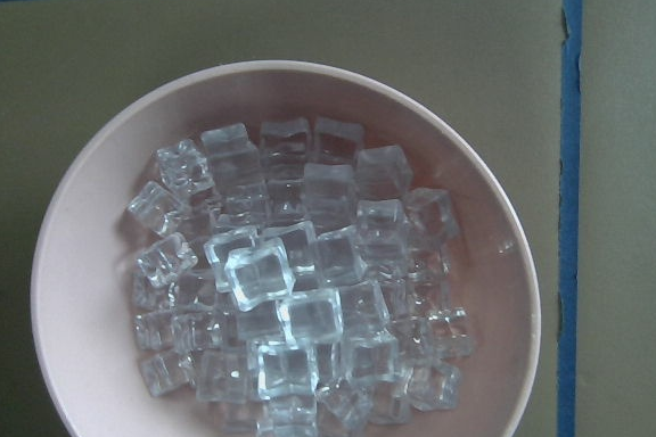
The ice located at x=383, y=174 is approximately 1.0 in in width.
